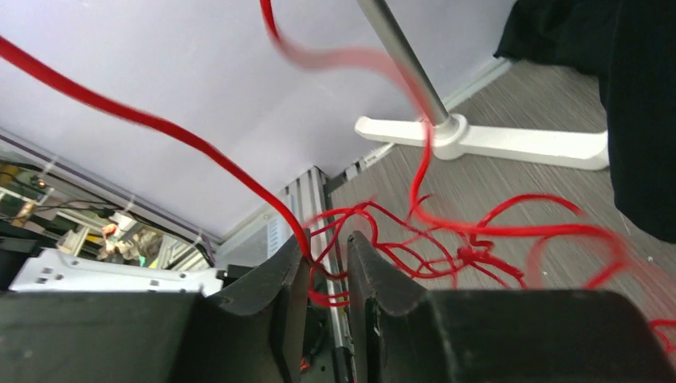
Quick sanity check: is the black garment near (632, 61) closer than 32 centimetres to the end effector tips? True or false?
True.
